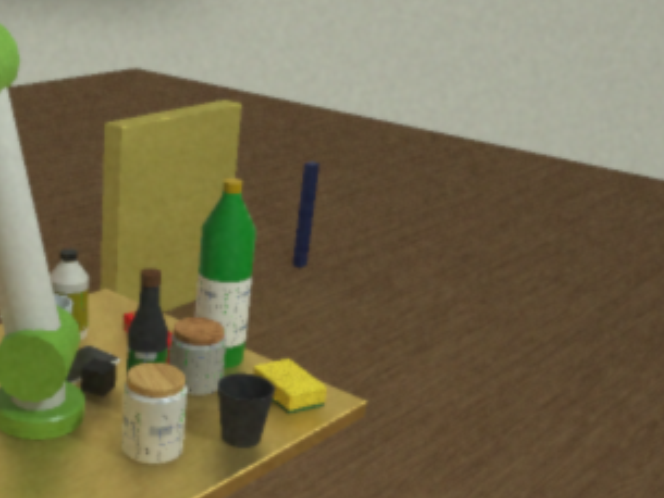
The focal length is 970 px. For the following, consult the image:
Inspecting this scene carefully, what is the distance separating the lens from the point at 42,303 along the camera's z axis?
1.30 m

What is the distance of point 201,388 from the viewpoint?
4.960 ft

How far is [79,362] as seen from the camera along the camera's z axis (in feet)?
5.12

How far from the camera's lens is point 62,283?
1607 millimetres

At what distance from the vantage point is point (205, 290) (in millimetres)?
1584

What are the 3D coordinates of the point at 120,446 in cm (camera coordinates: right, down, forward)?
(-29.5, 28.1, 134.9)

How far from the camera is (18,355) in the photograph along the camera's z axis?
4.245 ft

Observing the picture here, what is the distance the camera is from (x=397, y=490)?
8.096ft

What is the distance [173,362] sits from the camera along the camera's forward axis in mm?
1513

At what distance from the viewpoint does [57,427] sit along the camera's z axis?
1337 millimetres

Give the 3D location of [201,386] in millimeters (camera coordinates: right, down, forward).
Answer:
(-200, 213, 1511)

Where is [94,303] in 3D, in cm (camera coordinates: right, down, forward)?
(-44.5, 9.9, 181.2)
